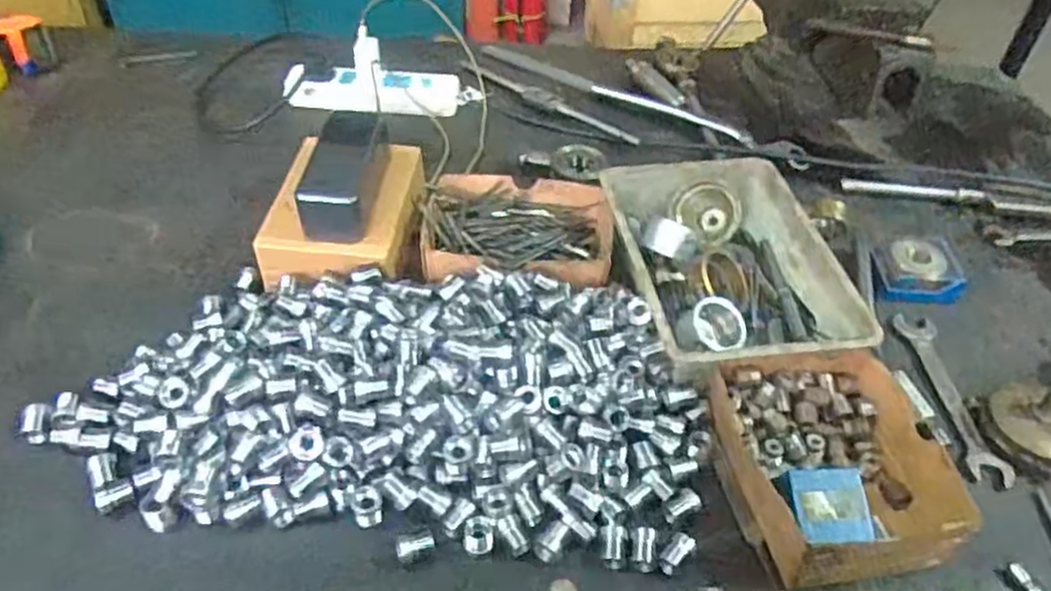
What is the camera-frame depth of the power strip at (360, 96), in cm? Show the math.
Edge pixels: (283, 85), (460, 94)
Real span across the line of sight ≈ 21.2 cm
Span in pixels = √((460 − 283)² + (94 − 85)²) = 177 px
Focal length ≈ 750 px
Depth = focal length × real span / span in pixels = 750 × 21.2 / 177 = 89.8 cm
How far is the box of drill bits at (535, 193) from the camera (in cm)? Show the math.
Edge pixels: (419, 227), (613, 234)
Real span across the line of sight ≈ 18.2 cm
Span in pixels = √((613 − 419)² + (234 − 227)²) = 194 px
Depth = focal length × real span / span in pixels = 750 × 18.2 / 194 = 70.4 cm
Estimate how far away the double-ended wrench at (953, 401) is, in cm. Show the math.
Edge pixels: (907, 319), (1001, 488)
Real span across the line of sight ≈ 16.1 cm
Span in pixels = √((1001 − 907)² + (488 − 319)²) = 193 px
Depth = focal length × real span / span in pixels = 750 × 16.1 / 193 = 62.6 cm
